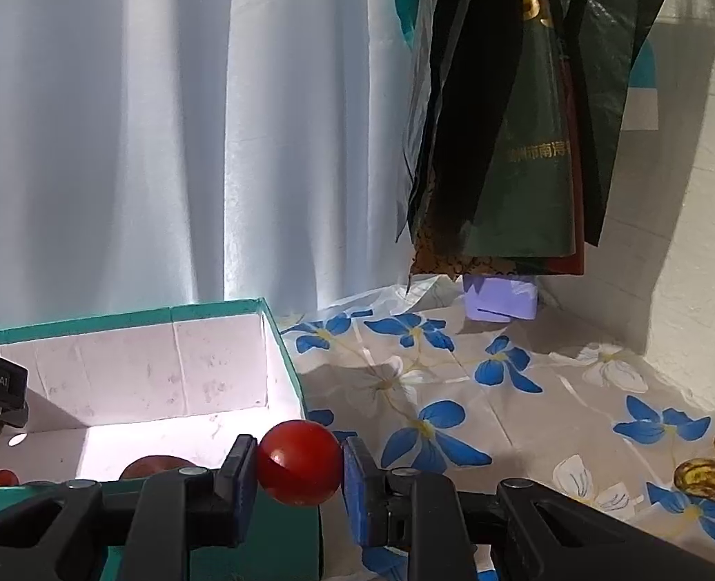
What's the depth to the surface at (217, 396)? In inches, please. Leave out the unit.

17.2

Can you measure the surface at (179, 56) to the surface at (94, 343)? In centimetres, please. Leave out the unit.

30.5

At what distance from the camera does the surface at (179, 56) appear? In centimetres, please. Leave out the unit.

47.3

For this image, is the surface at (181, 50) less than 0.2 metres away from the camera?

Nope

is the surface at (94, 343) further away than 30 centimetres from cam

Yep

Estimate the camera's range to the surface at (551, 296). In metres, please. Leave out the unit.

0.662

